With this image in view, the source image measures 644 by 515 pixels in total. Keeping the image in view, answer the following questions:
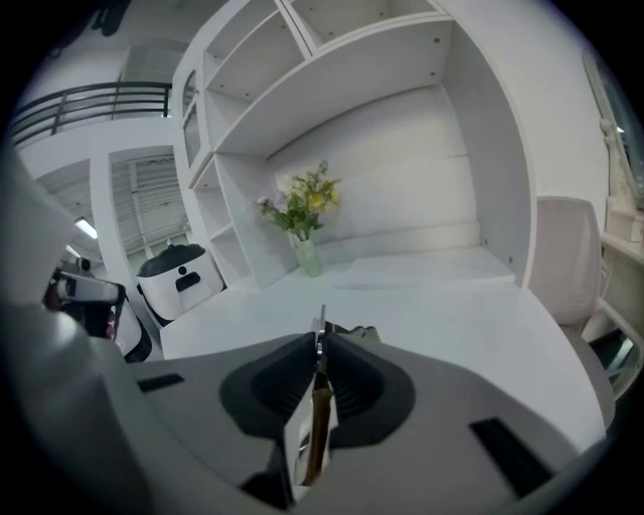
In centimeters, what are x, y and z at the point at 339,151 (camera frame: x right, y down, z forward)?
(5.1, -36.0, 44.1)

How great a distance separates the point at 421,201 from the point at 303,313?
1.473 ft

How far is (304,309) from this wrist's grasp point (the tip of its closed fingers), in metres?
0.25

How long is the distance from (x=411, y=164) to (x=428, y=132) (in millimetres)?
111

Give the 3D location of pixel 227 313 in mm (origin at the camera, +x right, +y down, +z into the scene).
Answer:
(-300, 168, 413)

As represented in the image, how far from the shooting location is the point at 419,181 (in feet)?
1.22

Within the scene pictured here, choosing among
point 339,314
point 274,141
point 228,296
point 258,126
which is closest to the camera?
point 339,314

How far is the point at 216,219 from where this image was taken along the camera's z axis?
622mm

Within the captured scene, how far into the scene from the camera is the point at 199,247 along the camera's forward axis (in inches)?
35.46

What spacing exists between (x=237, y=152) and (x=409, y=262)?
26.50 inches

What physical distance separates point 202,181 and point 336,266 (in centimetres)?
66.0

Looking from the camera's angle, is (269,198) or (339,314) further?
(269,198)

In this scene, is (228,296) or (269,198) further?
(228,296)

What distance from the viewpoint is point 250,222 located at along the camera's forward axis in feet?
1.63

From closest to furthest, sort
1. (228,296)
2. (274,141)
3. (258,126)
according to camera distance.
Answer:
(258,126)
(274,141)
(228,296)

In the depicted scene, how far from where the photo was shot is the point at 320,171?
14.87 inches

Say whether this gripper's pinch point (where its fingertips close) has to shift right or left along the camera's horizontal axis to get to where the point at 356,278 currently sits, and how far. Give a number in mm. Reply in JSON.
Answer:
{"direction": "right", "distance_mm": 92}

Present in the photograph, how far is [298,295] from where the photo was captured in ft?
1.37

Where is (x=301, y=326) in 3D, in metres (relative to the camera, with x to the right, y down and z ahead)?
(-0.045, 0.133, 0.285)

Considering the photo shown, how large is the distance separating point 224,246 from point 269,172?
1.318 feet

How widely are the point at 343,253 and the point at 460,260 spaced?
0.37 metres

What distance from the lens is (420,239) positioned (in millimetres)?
425

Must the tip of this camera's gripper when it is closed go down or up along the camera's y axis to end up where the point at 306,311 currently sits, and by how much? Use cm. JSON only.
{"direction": "down", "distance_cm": 6.4}

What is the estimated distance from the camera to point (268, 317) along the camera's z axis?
34.6cm

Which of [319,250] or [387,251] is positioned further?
[319,250]

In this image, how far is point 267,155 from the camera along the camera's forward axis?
545mm

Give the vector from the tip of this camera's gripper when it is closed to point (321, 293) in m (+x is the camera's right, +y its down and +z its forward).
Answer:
(0.000, 0.036, 0.285)
